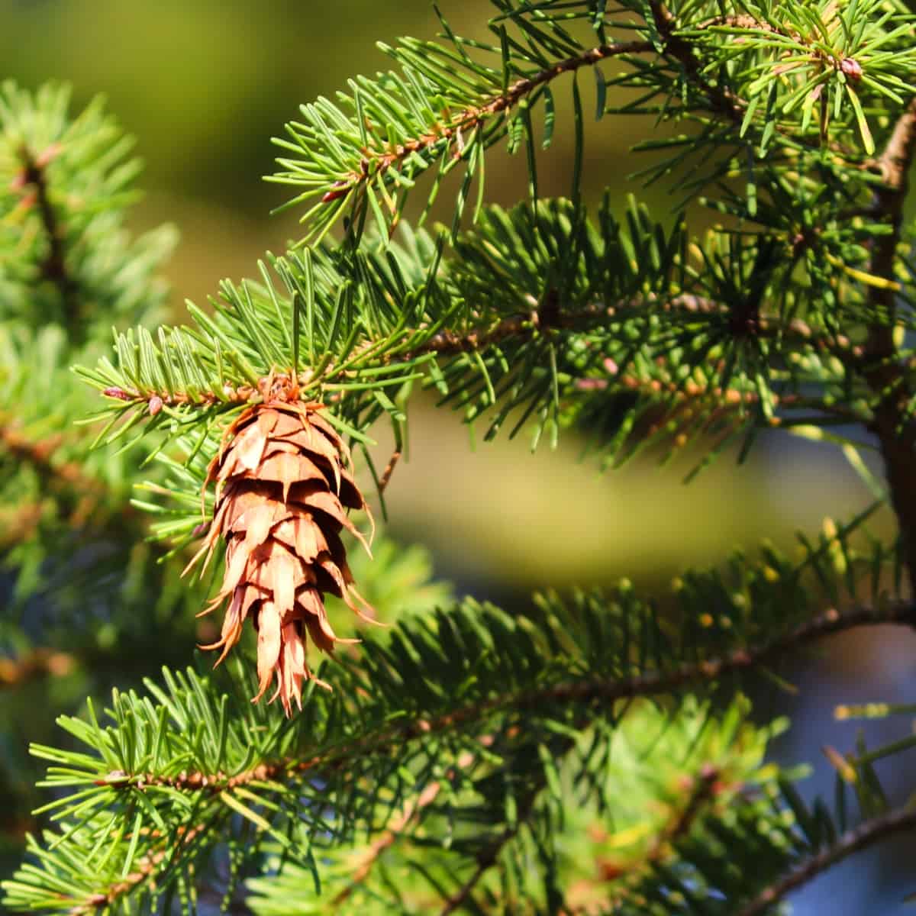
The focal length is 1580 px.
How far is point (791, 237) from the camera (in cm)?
36.9
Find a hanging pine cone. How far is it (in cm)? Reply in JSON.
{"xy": [282, 537], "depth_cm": 31.8}
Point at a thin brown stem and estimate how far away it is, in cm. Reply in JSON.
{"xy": [475, 115], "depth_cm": 33.5}
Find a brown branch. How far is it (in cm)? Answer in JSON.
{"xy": [50, 230], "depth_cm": 54.7}
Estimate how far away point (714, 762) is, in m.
0.497
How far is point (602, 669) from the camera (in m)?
0.420
